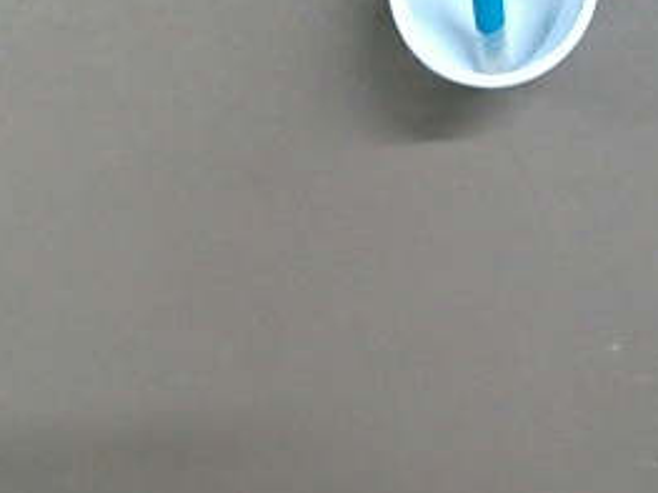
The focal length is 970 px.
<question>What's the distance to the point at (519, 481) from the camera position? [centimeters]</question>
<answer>55.6</answer>
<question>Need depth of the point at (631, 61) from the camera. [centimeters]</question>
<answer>52.6</answer>
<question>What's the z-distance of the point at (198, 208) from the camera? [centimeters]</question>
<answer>54.7</answer>
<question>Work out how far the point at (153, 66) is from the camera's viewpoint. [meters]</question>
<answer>0.539</answer>
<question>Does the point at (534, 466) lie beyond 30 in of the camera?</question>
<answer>no</answer>
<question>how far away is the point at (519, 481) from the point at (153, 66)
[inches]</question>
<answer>12.3</answer>
